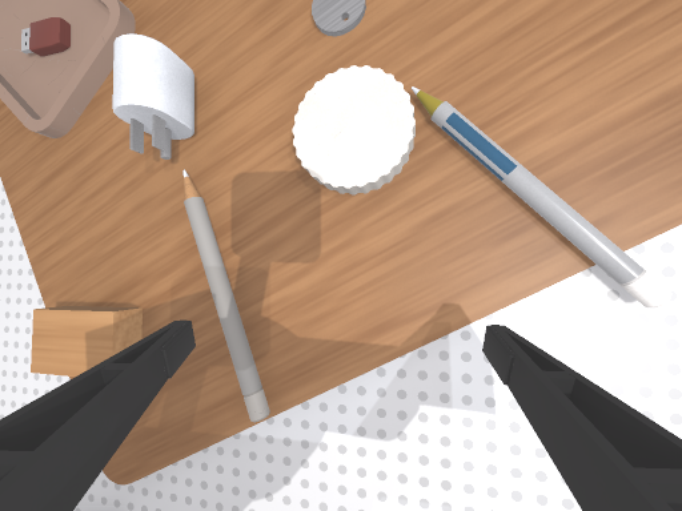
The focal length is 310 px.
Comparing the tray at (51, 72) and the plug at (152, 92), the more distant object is the tray.
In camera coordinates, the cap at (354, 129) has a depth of 13.8 cm.
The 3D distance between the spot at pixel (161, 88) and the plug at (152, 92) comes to 0.5 cm.
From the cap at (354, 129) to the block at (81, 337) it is 17.4 cm.
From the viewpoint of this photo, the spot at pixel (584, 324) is 12.7 cm away.
